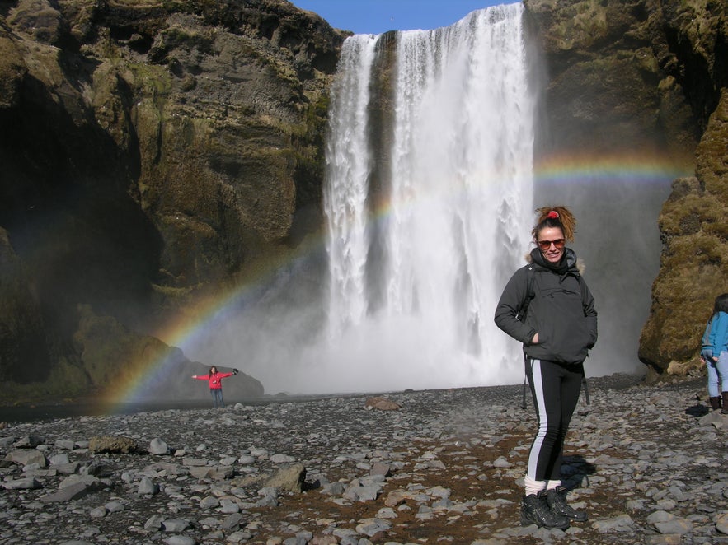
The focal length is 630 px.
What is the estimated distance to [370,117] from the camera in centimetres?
3512

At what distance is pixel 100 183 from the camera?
30438 mm

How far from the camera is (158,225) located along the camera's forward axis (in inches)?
1292

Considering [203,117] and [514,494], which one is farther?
[203,117]

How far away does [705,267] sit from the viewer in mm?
16391

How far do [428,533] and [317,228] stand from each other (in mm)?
30729

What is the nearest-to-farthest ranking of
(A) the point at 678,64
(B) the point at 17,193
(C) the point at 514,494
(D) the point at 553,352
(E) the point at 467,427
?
(D) the point at 553,352 < (C) the point at 514,494 < (E) the point at 467,427 < (A) the point at 678,64 < (B) the point at 17,193

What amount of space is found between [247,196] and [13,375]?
14798mm

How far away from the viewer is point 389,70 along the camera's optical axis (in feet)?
113

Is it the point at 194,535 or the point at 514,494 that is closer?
the point at 194,535

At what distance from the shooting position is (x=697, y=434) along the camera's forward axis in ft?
25.4

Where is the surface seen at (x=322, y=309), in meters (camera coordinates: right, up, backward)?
(-2.25, -2.05, -34.47)

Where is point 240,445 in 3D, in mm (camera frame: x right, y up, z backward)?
(-1698, -2383, -8680)

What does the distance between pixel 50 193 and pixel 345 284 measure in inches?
584

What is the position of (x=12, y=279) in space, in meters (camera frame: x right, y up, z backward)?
(-13.34, -0.27, -24.02)

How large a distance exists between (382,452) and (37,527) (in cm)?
418

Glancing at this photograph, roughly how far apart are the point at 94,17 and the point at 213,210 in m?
11.7

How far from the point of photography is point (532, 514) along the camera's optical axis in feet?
15.9

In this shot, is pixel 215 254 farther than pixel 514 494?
Yes

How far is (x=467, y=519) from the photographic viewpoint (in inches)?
204

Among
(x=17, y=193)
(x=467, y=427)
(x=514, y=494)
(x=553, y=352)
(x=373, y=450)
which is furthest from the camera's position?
(x=17, y=193)

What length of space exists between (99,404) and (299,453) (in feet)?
53.6

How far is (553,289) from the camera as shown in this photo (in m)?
4.98
